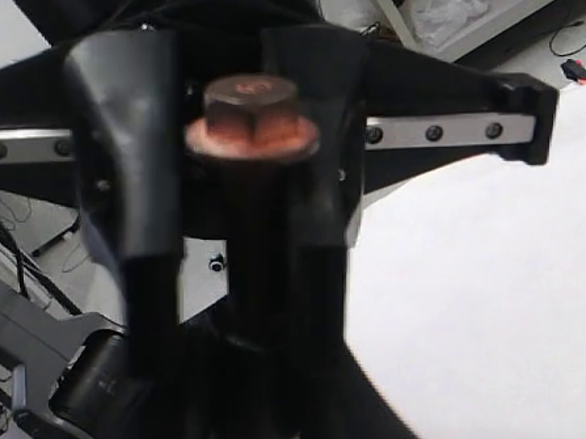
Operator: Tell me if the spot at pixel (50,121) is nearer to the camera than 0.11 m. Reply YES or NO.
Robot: NO.
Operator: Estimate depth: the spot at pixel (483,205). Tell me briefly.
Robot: 0.655 m.
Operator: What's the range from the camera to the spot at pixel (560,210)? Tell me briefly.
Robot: Depth: 0.588 m.
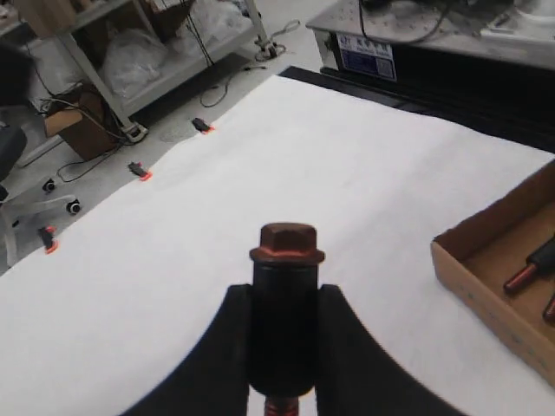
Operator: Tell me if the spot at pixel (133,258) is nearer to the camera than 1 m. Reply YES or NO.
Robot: YES.
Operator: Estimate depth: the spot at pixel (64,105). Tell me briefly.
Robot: 2.469 m.
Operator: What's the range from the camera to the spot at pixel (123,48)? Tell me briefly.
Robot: Depth: 2.512 m.
